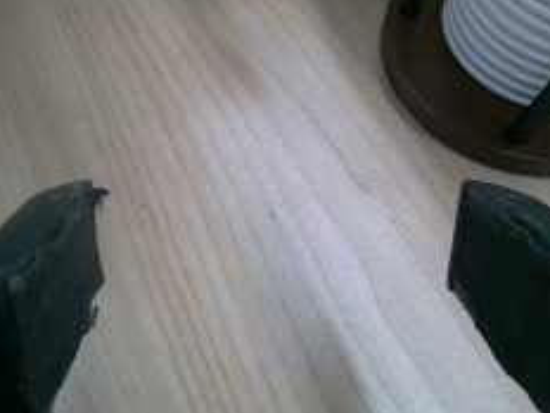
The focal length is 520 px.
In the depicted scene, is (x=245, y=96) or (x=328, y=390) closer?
(x=328, y=390)

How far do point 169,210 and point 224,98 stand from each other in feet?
0.165

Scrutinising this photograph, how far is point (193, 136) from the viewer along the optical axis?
19.1cm

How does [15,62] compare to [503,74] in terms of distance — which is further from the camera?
[15,62]

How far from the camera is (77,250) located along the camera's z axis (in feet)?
0.281

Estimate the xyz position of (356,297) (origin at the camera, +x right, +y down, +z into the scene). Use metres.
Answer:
(0.026, 0.029, 0.168)

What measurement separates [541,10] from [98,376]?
0.559 ft

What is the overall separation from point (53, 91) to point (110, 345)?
105 mm

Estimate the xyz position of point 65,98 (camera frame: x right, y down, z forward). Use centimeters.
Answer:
(-8.4, -4.3, 19.7)

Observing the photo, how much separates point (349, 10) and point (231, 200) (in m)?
0.100

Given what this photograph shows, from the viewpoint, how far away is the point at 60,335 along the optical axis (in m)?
0.079

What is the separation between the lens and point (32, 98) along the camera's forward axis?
0.197 metres

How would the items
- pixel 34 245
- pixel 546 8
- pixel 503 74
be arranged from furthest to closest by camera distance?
pixel 503 74 → pixel 546 8 → pixel 34 245

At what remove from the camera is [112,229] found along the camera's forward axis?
176 mm

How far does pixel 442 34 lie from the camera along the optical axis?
196 millimetres

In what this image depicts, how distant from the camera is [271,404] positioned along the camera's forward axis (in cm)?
15.4

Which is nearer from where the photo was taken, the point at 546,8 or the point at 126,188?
the point at 546,8

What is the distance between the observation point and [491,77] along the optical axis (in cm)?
18.1

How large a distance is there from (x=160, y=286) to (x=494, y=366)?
105 millimetres

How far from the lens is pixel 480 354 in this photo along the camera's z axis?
161mm

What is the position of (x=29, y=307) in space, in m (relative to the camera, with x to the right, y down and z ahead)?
(-0.033, 0.014, 0.068)

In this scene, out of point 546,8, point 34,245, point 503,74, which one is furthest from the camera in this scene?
point 503,74

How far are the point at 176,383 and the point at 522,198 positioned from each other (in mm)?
111
